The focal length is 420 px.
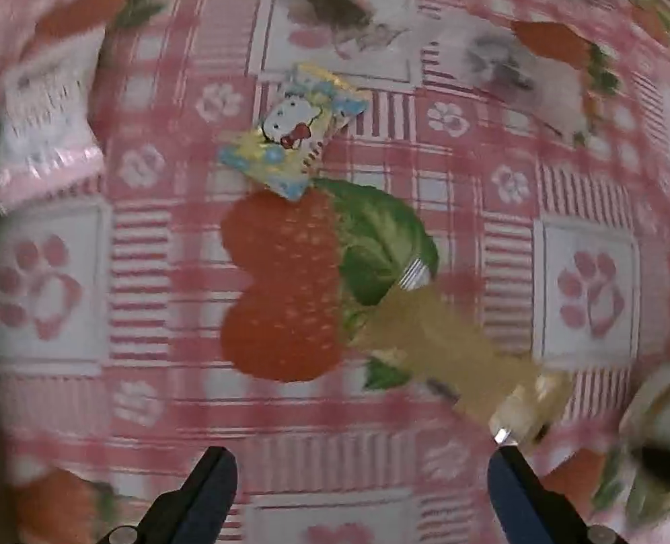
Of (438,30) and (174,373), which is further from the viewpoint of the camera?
(438,30)

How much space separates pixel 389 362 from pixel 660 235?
191mm

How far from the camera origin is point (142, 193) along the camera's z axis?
0.16 meters

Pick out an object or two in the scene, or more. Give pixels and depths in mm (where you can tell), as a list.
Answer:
- tan clear-wrapped snack (458, 350)
- pink-white packet (44, 115): 139 mm
- cartoon-cat candy packet (294, 138): 168 mm

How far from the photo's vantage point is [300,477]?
0.510ft

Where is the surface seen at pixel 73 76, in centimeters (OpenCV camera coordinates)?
(-11.4, -9.1, 14.1)

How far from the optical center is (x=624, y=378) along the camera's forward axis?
7.28 inches

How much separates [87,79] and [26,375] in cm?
12.9

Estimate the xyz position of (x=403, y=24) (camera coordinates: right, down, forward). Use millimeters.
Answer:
(31, -127, 182)

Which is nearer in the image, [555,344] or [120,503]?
[120,503]

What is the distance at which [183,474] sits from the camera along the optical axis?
149 millimetres

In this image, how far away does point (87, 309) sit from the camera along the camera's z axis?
0.15m

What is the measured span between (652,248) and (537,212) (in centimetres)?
9.3

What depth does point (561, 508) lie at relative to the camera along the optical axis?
68 mm

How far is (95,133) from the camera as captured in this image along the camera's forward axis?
156 millimetres

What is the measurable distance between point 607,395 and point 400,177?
15.8 centimetres

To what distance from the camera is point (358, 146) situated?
0.17m
